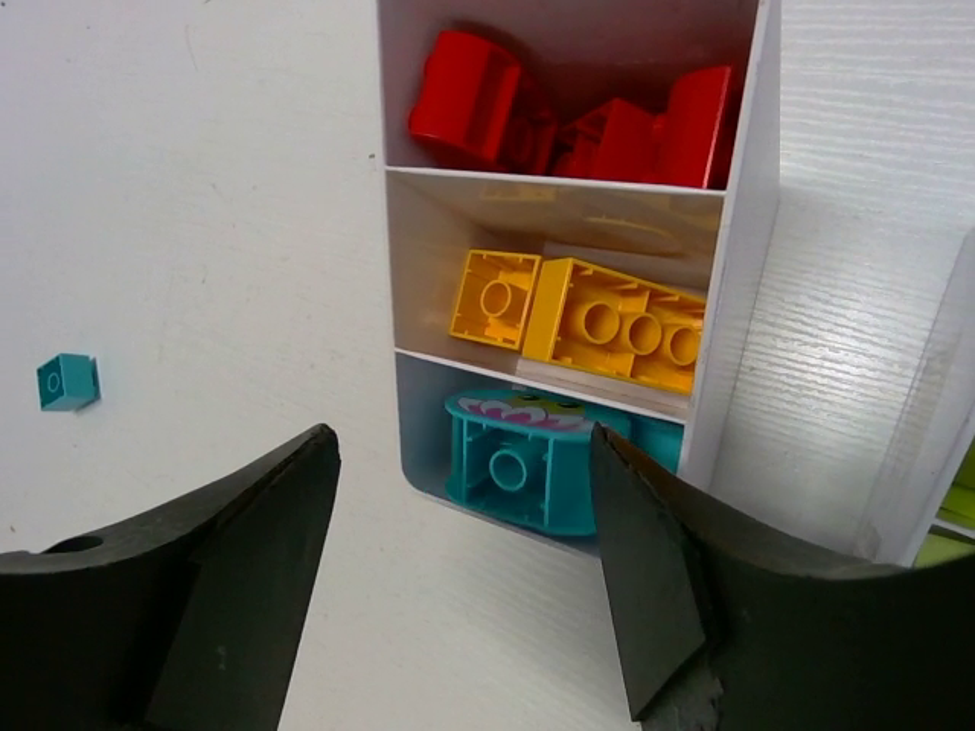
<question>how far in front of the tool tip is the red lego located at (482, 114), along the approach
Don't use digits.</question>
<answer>Eight centimetres</answer>
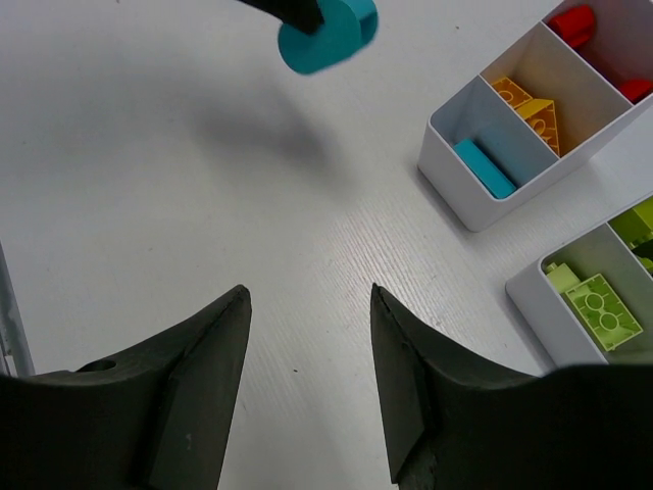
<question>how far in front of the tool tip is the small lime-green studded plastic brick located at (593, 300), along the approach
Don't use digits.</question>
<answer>Seven centimetres</answer>
